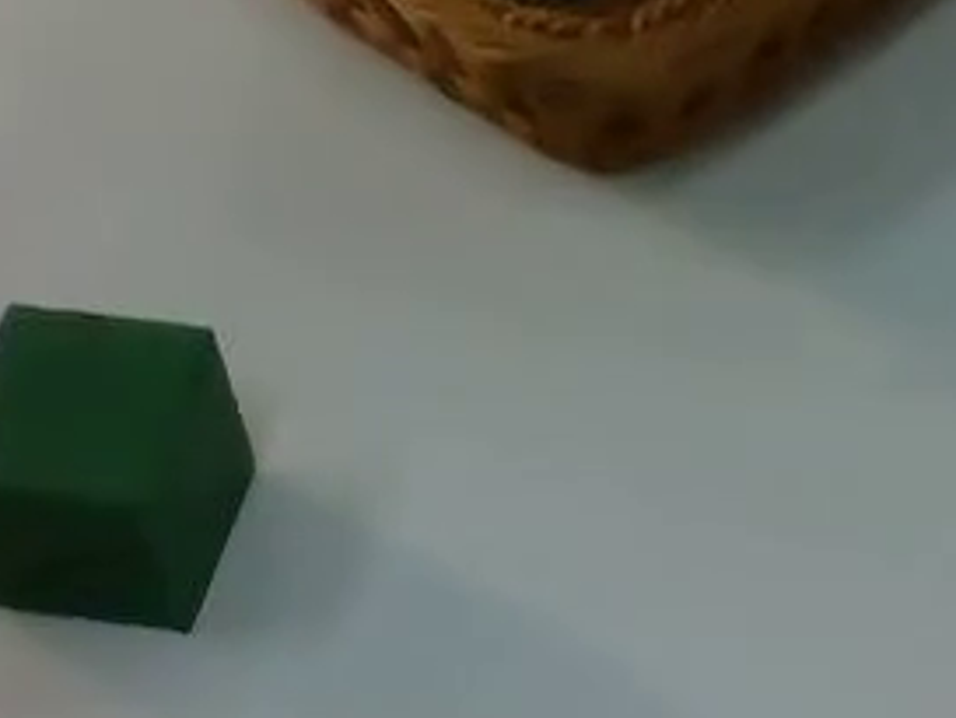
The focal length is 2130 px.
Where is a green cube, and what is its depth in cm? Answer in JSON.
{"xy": [92, 460], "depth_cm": 44.9}
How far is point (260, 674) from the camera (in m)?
0.467
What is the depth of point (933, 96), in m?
0.576
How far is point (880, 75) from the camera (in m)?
0.582
